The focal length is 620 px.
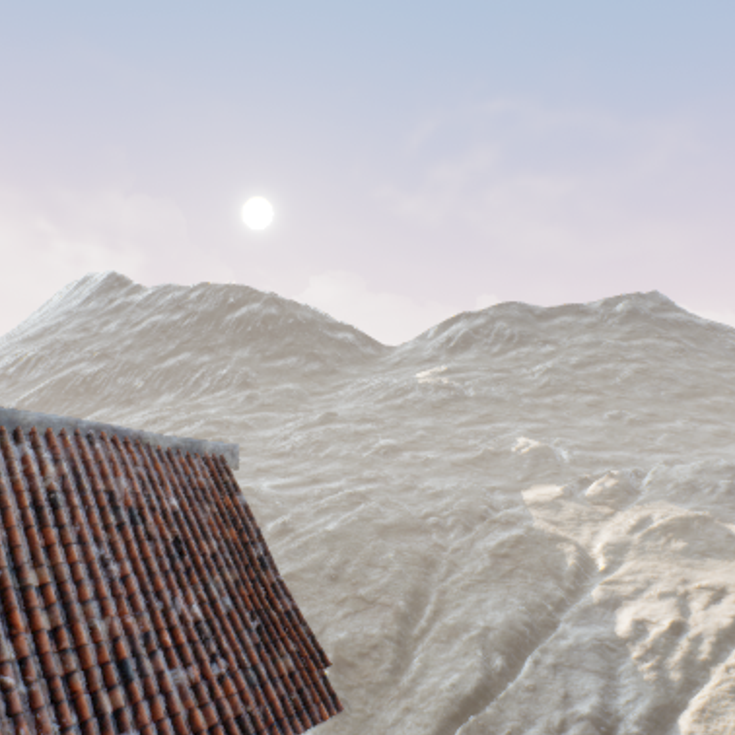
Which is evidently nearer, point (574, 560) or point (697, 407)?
point (574, 560)

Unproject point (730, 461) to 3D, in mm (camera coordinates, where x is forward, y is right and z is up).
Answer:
(60120, 30779, -8266)

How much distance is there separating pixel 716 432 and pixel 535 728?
53.6 m

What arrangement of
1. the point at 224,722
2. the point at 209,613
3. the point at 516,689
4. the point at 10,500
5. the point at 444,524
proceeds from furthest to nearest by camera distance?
the point at 444,524
the point at 516,689
the point at 209,613
the point at 224,722
the point at 10,500

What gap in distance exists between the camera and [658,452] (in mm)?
64722

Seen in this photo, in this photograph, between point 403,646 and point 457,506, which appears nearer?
point 403,646

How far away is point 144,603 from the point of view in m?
6.24

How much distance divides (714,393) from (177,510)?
294 ft

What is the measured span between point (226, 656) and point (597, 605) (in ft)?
107

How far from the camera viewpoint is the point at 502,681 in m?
30.4

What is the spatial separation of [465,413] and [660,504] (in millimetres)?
29534

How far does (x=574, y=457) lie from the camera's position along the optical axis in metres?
60.9

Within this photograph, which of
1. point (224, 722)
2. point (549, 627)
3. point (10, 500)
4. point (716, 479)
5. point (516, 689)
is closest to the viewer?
point (10, 500)

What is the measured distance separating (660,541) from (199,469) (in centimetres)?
4144

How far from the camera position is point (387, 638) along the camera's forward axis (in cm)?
3263

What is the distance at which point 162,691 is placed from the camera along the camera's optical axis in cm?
569

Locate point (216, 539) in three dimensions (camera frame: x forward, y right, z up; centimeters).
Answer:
(798, -201, -227)

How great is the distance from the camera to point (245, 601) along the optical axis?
25.0ft

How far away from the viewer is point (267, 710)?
261 inches

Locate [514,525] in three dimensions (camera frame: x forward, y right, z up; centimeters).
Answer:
(4505, 959, -1093)

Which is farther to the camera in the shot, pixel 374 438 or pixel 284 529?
pixel 374 438

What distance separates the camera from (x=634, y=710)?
27.7 m

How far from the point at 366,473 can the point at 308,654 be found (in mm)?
49510
